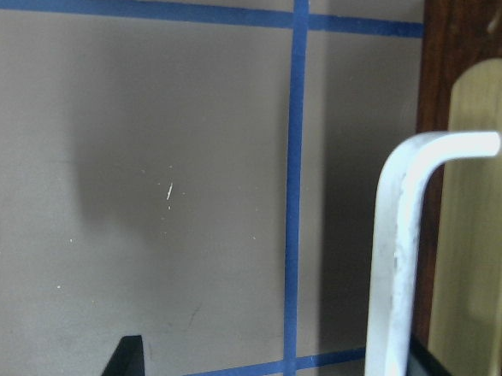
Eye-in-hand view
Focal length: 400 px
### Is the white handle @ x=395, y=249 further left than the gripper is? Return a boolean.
false

